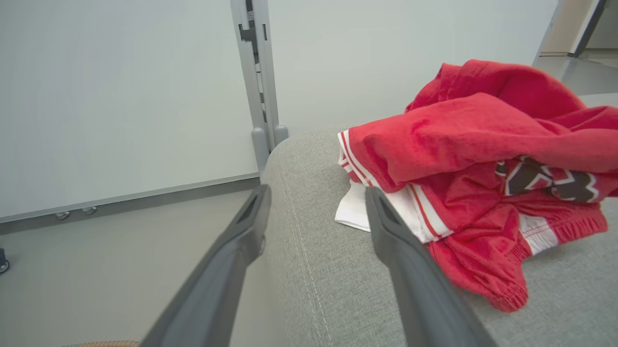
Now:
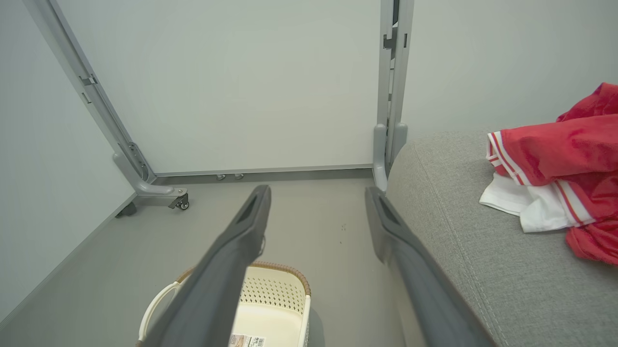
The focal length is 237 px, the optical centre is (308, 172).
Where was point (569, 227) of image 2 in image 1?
[428, 242]
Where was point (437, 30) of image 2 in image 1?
[297, 22]
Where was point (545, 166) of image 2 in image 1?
[393, 170]
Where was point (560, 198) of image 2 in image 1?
[416, 206]
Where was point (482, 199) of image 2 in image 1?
[337, 216]
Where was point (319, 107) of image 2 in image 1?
[178, 112]
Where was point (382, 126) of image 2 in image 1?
[260, 130]
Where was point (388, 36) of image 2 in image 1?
[244, 27]
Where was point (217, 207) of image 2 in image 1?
[53, 261]
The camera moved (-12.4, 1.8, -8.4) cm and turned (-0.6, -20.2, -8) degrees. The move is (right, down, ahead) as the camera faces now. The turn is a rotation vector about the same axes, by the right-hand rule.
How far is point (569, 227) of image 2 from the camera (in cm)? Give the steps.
In image 1: (428, 242)
Lens distortion: too large to triangulate
Depth ~ 24.5 cm
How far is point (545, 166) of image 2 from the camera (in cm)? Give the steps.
In image 1: (393, 170)
Lens distortion: too large to triangulate
Depth ~ 26.1 cm
